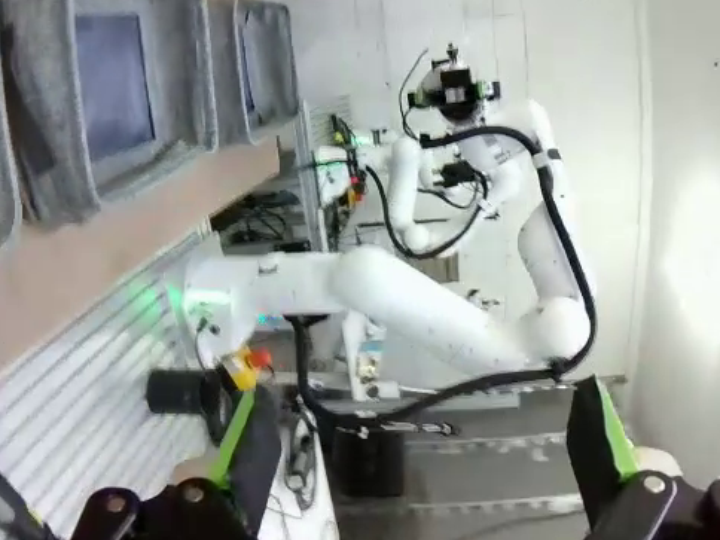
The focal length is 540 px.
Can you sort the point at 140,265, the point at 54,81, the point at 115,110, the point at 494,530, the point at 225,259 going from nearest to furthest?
1. the point at 54,81
2. the point at 115,110
3. the point at 140,265
4. the point at 225,259
5. the point at 494,530

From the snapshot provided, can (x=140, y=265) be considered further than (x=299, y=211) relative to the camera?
No

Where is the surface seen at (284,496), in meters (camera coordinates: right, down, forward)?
(-0.166, 0.486, 1.090)

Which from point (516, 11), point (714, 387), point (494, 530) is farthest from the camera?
point (516, 11)

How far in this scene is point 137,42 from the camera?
0.56 m

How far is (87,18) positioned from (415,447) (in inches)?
144.65

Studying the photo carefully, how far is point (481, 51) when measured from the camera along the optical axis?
326.7cm

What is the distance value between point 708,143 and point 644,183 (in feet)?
3.32

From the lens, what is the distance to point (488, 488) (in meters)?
3.29

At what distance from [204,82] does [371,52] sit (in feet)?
9.97

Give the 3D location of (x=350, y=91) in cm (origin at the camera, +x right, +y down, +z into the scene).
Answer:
(-7.4, -119.5, 349.1)

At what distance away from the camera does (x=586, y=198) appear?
3475mm

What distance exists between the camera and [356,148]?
2.19 m

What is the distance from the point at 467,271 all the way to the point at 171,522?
3.66 meters

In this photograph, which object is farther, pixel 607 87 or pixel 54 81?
pixel 607 87

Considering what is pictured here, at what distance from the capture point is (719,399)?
2343mm

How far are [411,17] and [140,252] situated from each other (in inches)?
125.53

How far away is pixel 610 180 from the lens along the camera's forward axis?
3396 millimetres

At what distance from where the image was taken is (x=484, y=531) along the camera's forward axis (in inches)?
113.99

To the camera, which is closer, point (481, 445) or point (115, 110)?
point (115, 110)

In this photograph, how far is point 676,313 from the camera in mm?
2948

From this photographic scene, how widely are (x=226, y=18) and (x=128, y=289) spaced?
43.1 centimetres

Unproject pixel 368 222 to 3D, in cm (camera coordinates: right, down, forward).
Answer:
(4.0, -23.8, 270.0)
